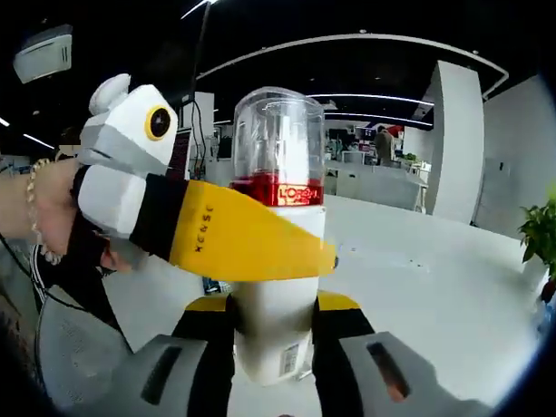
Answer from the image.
What depth would a depth sensor at the camera report for pixel [241, 346]? A rough figure will do.
Answer: 0.1 m
Camera-to-pixel [367, 135] range?
(A) 2.2 m (B) 4.2 m (C) 8.4 m (D) 1.1 m
Answer: B
Report the depth value at pixel [183, 157].
(A) 0.6 m (B) 0.4 m
Answer: A
Estimate how far from the lens pixel [211, 159] is.
(A) 3.6 m (B) 11.5 m (C) 6.4 m
Answer: A
If I'm looking through this camera, how far away is pixel [353, 101]?
(A) 4.4 m (B) 2.4 m
Answer: A
Can you estimate how far pixel [428, 150] is from pixel [241, 346]?
(A) 4.2 m (B) 6.1 m
Answer: B
How far from the camera would you say pixel [428, 150] is?
(A) 4.0 m (B) 10.6 m (C) 6.5 m (D) 2.5 m
Answer: A
